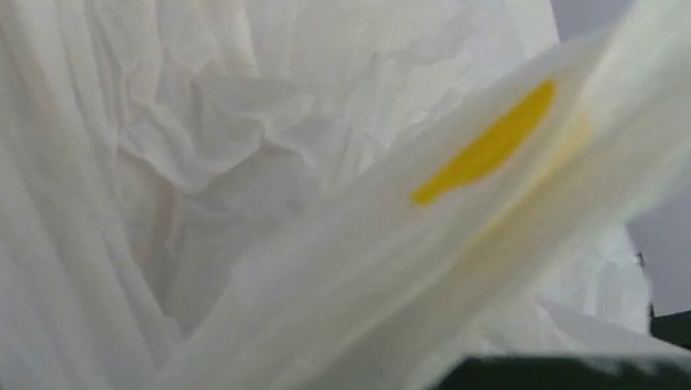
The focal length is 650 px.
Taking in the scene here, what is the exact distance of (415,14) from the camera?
0.385 m

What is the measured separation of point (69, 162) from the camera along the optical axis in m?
0.192

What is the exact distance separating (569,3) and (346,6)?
305mm

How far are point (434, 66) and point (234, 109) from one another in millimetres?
176

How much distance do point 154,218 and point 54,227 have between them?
3.7 centimetres

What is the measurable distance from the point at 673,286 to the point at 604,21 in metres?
0.250

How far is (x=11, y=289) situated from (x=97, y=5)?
0.103 meters

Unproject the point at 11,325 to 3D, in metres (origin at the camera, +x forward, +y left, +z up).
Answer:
(0.169, 0.093, -0.037)

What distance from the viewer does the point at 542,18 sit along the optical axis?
20.76 inches

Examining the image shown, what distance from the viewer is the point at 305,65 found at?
1.013ft

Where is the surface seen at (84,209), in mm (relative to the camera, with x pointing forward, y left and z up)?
(192, 81, -5)

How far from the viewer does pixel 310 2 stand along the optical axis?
1.032 feet

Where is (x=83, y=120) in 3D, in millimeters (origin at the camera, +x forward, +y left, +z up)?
(199, 85, 24)

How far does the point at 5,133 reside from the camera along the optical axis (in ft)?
0.583

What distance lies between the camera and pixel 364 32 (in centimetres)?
34.7

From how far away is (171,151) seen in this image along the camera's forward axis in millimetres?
226

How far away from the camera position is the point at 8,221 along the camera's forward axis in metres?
0.173

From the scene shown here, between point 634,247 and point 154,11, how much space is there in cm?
53.7
